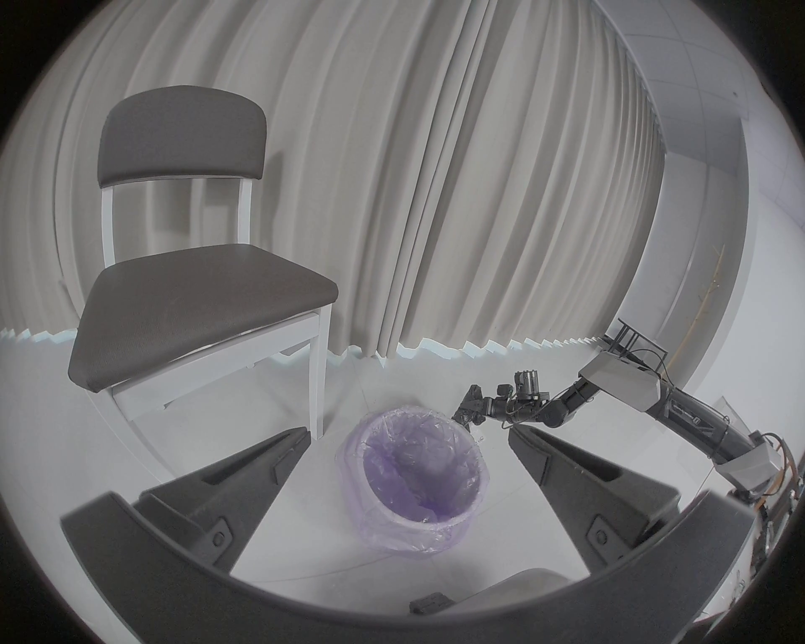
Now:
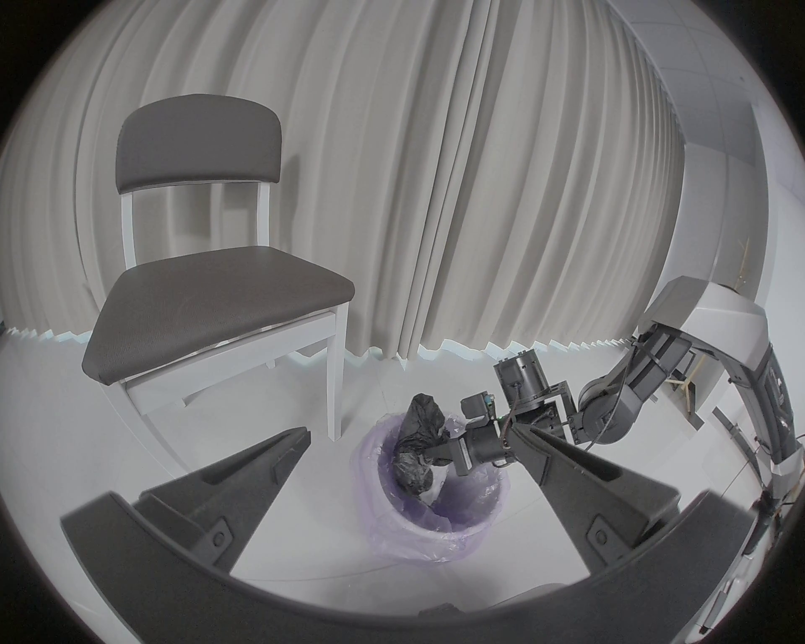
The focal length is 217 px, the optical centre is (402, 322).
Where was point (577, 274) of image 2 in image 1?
[552, 276]
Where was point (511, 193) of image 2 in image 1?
[491, 197]
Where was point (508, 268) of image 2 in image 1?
[485, 269]
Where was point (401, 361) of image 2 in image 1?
[380, 359]
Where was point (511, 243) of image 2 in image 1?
[489, 246]
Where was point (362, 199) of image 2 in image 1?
[344, 198]
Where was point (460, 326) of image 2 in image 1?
[438, 326]
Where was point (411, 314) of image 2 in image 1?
[391, 313]
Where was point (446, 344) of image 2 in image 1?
[424, 342]
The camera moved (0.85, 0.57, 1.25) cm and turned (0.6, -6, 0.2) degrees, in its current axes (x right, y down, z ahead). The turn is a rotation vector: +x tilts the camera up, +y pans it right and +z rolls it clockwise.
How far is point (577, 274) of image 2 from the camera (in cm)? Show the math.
In image 1: (552, 276)
Lens distortion: too large to triangulate
Depth by eye ≈ 104.8 cm
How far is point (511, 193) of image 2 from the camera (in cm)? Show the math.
In image 1: (491, 197)
Lens distortion: too large to triangulate
Depth by eye ≈ 73.1 cm
